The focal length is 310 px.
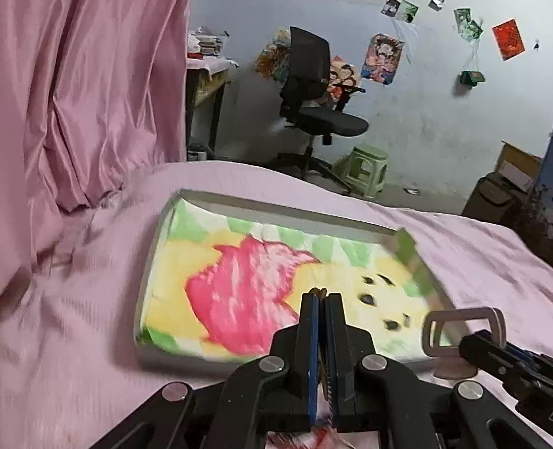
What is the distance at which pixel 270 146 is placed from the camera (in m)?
2.195

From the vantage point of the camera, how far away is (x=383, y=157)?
2018 millimetres

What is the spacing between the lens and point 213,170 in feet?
2.011

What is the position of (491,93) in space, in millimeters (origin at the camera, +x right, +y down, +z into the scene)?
(1772, -1130, 1987)

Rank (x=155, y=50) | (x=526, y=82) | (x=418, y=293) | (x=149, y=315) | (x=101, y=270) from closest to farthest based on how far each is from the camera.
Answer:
(x=149, y=315), (x=101, y=270), (x=418, y=293), (x=155, y=50), (x=526, y=82)

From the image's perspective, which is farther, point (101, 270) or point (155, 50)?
point (155, 50)

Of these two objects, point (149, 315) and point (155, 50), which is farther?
point (155, 50)

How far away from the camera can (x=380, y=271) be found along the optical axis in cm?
41.7

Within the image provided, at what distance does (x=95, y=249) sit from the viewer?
0.324 m

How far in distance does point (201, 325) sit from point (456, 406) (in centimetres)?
24.4

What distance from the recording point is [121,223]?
0.379 m

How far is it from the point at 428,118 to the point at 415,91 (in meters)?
0.249

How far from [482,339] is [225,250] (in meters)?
0.286

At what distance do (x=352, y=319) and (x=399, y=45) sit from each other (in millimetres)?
2200

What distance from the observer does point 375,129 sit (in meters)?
2.162

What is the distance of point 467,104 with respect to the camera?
204.2cm

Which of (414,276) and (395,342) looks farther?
(414,276)

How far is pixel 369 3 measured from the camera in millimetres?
1684

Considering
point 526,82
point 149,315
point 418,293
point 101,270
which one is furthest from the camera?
point 526,82

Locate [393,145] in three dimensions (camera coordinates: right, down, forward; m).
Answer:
(0.893, -0.613, 2.223)

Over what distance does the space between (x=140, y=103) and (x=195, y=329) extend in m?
0.810

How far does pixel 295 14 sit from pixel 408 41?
33.04 inches

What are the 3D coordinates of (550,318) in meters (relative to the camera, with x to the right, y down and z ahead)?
(0.492, 0.177, 0.381)
